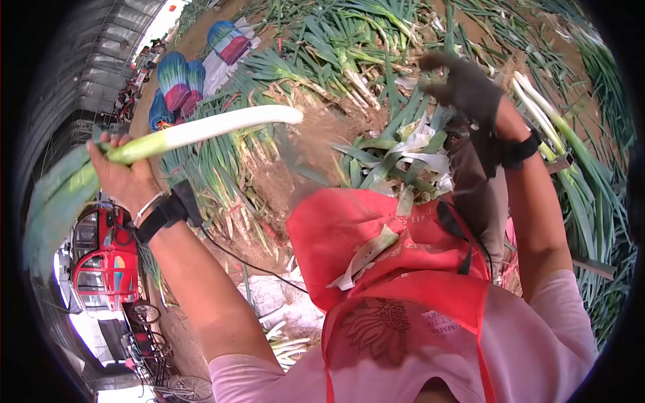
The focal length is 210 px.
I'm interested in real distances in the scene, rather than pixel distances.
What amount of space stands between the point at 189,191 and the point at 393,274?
36.4cm

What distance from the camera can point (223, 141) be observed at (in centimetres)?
99.6

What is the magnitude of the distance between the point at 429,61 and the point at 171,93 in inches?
83.52

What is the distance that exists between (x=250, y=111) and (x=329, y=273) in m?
0.331

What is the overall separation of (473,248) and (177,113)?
2.345m

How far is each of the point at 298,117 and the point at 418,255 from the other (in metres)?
0.309

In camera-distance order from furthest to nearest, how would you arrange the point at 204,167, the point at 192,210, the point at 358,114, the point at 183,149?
the point at 183,149 > the point at 204,167 > the point at 358,114 > the point at 192,210

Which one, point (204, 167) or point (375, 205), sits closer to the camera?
point (375, 205)

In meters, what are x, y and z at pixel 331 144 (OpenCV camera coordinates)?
(0.009, -0.195, 0.787)

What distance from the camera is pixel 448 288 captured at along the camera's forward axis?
0.193 metres

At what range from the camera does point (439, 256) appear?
0.303 m

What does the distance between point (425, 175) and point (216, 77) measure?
2.042 meters

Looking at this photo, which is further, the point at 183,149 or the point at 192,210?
the point at 183,149

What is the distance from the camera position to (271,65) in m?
0.959

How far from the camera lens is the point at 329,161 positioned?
81.7cm

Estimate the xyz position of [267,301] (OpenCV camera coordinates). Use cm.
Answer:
(-34.8, 60.7, 101.8)

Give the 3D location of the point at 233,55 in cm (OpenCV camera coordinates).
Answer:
(-81.4, -119.6, 133.6)

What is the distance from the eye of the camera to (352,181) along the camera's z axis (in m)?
0.768

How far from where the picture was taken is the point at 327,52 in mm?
777

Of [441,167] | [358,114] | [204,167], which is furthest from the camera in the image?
[204,167]

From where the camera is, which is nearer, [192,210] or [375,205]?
[192,210]

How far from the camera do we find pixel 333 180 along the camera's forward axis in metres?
0.784

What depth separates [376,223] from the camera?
423 mm
